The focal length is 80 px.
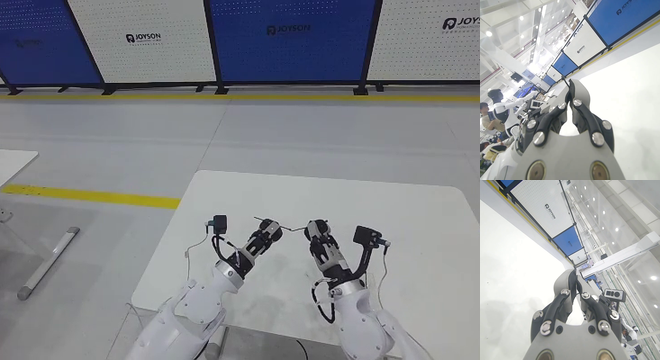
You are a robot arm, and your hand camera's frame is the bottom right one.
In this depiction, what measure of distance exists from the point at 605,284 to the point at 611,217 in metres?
5.270

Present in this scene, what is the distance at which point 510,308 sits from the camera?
21.7 centimetres

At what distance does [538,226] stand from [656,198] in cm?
666.2

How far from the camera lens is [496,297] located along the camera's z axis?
7.93 inches

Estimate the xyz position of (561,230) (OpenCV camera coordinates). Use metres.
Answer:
(-0.282, -1.422, 2.925)

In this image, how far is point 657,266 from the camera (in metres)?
4.344

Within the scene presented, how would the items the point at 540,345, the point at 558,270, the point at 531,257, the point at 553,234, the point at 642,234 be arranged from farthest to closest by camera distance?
the point at 642,234
the point at 553,234
the point at 558,270
the point at 531,257
the point at 540,345

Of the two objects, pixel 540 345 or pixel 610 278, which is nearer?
pixel 540 345

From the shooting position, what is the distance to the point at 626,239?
5.594 metres

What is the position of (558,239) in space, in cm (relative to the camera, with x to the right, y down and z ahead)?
(-47.5, -120.6, 327.2)

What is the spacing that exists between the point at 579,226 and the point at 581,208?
5.592 ft

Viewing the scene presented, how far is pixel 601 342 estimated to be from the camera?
0.056 metres

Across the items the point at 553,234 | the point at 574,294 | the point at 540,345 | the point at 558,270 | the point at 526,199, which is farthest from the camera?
the point at 553,234

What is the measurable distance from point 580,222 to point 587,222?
2.088 feet

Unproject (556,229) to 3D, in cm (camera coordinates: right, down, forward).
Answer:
(-46.6, -140.6, 285.4)

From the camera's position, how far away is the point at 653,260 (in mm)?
4591

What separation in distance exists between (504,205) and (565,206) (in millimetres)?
1469

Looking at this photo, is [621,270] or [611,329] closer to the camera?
[611,329]

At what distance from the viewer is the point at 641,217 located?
4.380 meters

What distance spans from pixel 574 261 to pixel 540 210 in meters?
3.612

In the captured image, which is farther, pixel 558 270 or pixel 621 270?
pixel 621 270

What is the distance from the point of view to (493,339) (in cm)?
15.2

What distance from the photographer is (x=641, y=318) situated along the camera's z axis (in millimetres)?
4937
